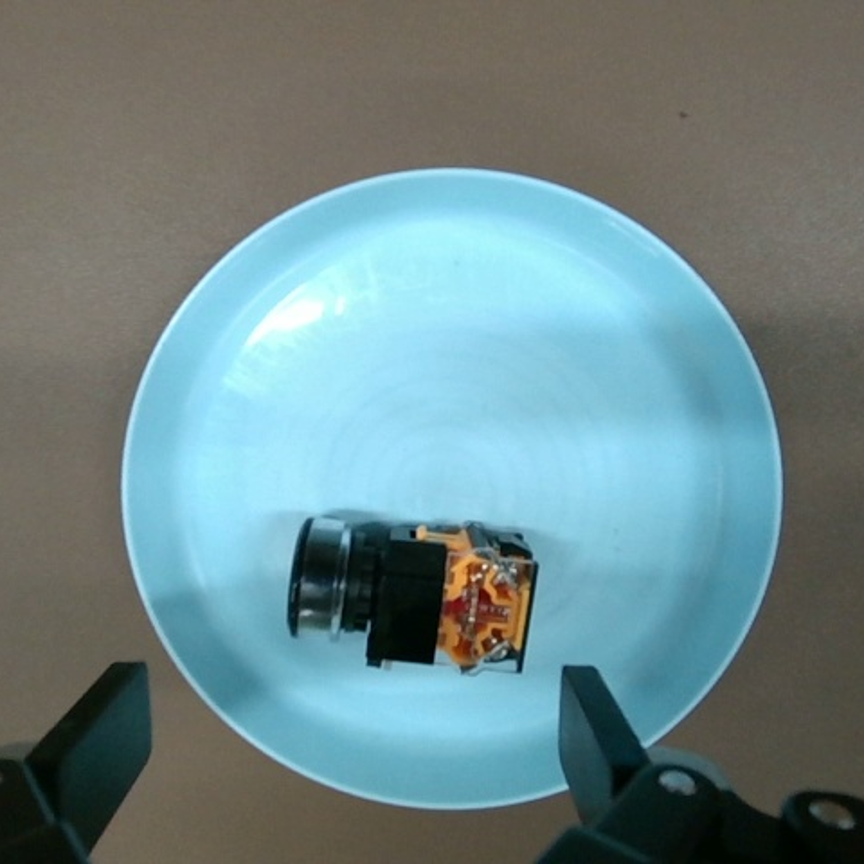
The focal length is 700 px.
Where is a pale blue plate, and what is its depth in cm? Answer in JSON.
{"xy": [447, 234], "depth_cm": 19.8}
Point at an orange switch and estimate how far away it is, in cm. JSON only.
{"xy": [420, 598], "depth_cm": 18.9}
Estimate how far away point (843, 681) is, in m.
0.219
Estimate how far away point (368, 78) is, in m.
0.200
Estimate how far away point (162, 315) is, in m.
0.214
